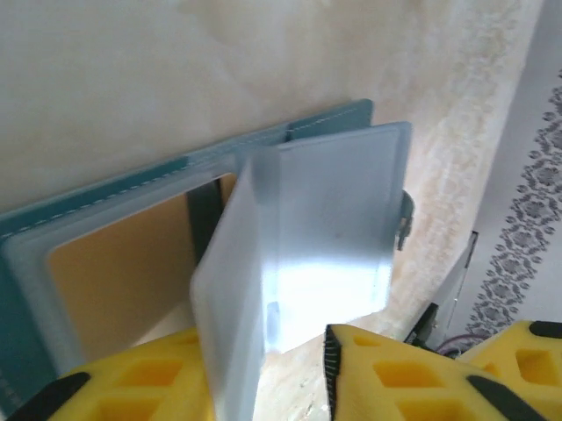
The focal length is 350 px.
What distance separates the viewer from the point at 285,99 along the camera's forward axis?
0.12 m

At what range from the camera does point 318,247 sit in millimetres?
136

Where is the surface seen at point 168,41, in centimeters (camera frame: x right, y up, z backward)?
(-2.6, 4.2, -8.3)

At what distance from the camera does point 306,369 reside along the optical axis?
0.715 feet

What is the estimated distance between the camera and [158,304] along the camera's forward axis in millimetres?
100

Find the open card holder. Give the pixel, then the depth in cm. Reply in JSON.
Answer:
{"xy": [106, 189], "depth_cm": 8.2}

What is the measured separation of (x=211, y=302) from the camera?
0.07m

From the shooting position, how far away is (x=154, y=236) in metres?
0.09

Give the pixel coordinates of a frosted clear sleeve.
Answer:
(325, 220)

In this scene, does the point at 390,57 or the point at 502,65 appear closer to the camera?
the point at 390,57

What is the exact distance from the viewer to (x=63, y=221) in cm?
7.4

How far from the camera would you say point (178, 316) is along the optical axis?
10.8cm

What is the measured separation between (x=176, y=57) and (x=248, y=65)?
0.03 m

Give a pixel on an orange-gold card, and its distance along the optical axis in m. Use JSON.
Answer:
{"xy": [123, 281], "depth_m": 0.089}

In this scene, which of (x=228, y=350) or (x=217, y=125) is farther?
(x=217, y=125)

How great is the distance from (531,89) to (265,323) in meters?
0.57

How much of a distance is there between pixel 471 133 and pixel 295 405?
0.31 meters

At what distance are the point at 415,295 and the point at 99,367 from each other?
0.39 metres

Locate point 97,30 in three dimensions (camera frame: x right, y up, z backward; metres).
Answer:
(-0.037, 0.038, -0.071)
